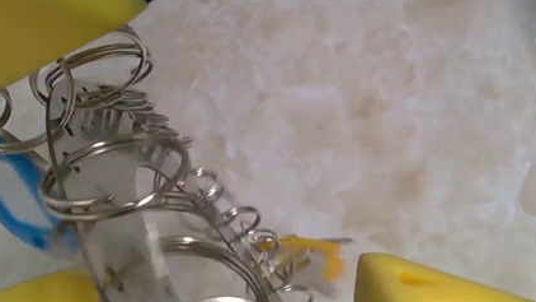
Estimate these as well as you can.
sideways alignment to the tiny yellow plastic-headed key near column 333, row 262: 4.8 centimetres right
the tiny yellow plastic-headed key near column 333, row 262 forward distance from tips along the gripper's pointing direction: 16.1 centimetres
